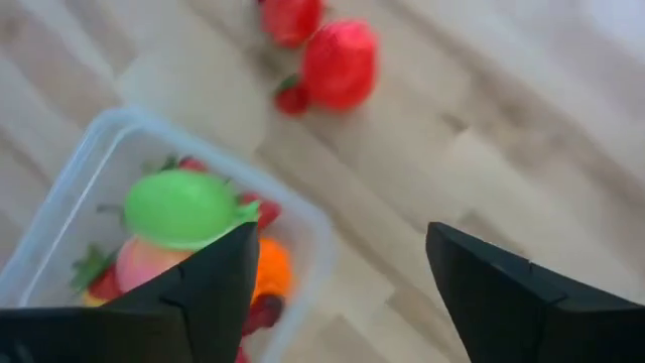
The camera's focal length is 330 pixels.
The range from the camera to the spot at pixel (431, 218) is 25.6 centimetres.
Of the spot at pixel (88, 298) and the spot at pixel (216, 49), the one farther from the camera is the spot at pixel (216, 49).
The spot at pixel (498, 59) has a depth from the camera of 26.3 centimetres.
